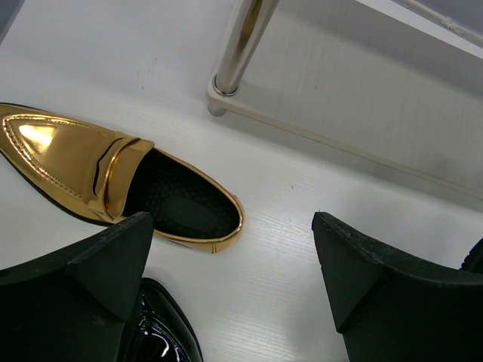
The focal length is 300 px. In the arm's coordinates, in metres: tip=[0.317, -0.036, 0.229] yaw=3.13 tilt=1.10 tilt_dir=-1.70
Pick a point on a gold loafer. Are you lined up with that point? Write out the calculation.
Gold loafer: at (76, 162)
Where the gripper would land if lowered vertically: (202, 230)
Error right in the picture ≈ -0.124 m
Error up in the picture ≈ 0.065 m
Picture right, in the arm's axes = (cos(yaw), sin(yaw)) = (cos(3.13), sin(3.13)) = (-1.000, 0.012)
Picture up, in the arm's axes = (-sin(yaw), cos(yaw)) = (-0.012, -1.000)
Move = error right · picture right + error up · picture up = -0.124 · (-1.000, 0.012) + 0.065 · (-0.012, -1.000) = (0.123, -0.066) m
Goal = tip + move = (0.317, -0.036) + (0.123, -0.066) = (0.440, -0.102) m
Length of the move = √(0.123² + (-0.066)²) = 0.140 m
Lined up (within 0.02 m)? 0.140 ≥ 0.02, so no
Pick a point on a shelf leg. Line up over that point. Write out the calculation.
Shelf leg: at (240, 45)
Where the gripper would land if lowered vertically: (202, 230)
Error right in the picture ≈ 0.019 m
Error up in the picture ≈ 0.147 m
Picture right, in the arm's axes = (cos(yaw), sin(yaw)) = (cos(3.13), sin(3.13)) = (-1.000, 0.012)
Picture up, in the arm's axes = (-sin(yaw), cos(yaw)) = (-0.012, -1.000)
Move = error right · picture right + error up · picture up = 0.019 · (-1.000, 0.012) + 0.147 · (-0.012, -1.000) = (-0.021, -0.147) m
Goal = tip + move = (0.317, -0.036) + (-0.021, -0.147) = (0.296, -0.183) m
Length of the move = √((-0.021)² + (-0.147)²) = 0.148 m
Lined up to begin with (within 0.02 m)? 0.148 ≥ 0.02, so no
